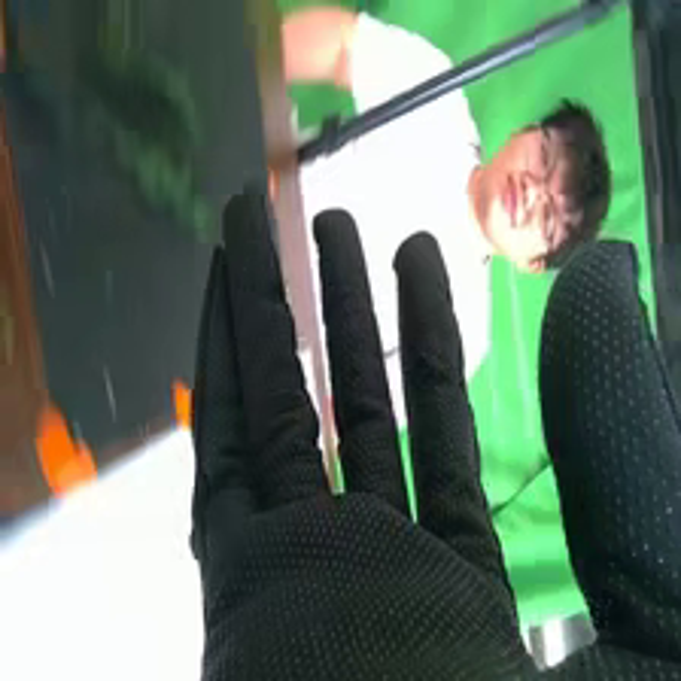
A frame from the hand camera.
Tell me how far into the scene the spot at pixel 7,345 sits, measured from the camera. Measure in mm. Roughly 137 mm from the viewpoint.
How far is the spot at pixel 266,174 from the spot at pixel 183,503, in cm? approx 24.5 cm
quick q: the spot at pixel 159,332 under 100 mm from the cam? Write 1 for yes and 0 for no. 0
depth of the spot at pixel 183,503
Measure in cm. Close to 22.1 cm.
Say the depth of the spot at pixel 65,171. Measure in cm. Around 16.4 cm.
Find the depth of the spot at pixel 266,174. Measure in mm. About 400 mm from the camera.
